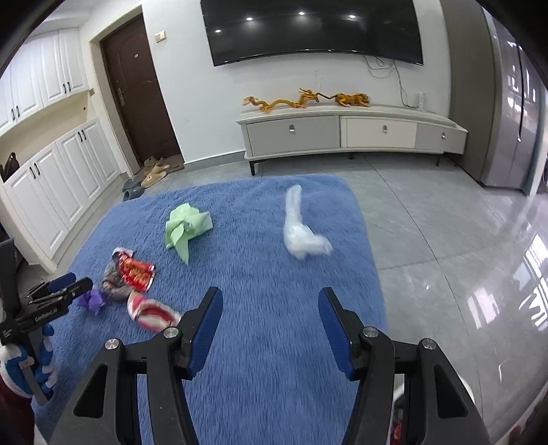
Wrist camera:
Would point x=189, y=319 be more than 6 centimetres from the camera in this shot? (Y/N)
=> Y
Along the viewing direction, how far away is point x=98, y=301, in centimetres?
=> about 21.0 centimetres
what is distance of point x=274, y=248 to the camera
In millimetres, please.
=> about 257 millimetres
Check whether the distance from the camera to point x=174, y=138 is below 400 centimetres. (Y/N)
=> Y
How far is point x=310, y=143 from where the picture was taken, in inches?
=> about 49.1 inches
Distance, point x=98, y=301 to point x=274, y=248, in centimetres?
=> about 26.0 centimetres
